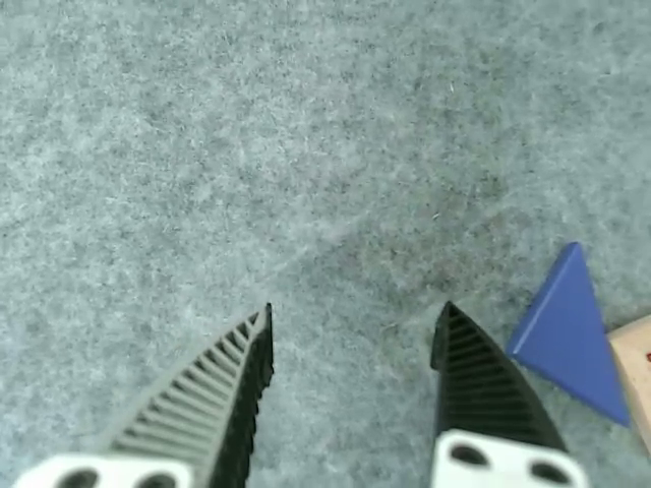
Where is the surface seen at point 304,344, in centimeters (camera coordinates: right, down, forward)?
(-0.4, 3.3, 14.9)

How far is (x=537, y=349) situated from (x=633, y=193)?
0.193 ft

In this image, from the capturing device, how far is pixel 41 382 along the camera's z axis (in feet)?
0.486

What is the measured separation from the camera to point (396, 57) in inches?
5.72

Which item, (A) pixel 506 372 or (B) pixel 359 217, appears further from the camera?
(B) pixel 359 217

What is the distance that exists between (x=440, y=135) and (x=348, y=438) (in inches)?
4.02

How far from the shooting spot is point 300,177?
14.7cm

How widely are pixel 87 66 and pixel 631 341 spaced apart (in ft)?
0.621

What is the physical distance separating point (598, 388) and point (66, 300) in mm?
169

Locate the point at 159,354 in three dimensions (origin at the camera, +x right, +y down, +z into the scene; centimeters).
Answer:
(-5.0, 3.6, 14.8)

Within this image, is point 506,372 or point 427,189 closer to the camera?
point 506,372

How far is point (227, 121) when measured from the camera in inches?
5.75

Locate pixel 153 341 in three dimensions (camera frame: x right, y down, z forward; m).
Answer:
(-0.052, 0.032, 0.147)

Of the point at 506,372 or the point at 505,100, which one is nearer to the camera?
the point at 506,372

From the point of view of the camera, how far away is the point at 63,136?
14.6 cm

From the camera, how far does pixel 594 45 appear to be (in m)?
0.144

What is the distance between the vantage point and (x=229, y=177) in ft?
0.480

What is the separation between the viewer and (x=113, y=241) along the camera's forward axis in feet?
0.482

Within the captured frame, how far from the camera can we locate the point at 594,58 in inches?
5.70

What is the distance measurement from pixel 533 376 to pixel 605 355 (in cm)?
2.2

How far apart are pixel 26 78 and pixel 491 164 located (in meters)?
0.149
